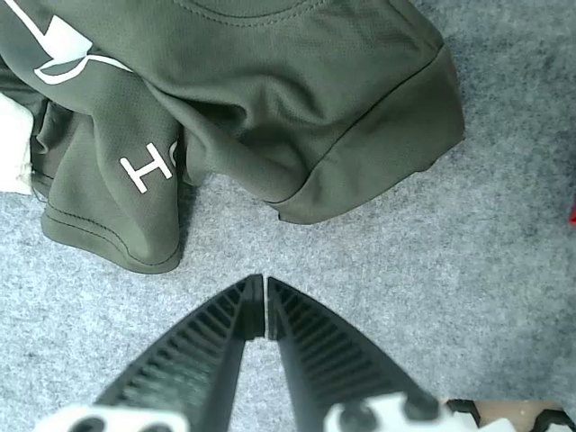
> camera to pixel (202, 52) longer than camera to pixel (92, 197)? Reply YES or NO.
NO
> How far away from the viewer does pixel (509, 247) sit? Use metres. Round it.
0.22
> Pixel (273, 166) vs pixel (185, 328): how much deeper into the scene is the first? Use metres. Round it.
0.07
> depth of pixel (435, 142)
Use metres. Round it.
0.19
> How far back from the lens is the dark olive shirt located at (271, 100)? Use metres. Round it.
0.18
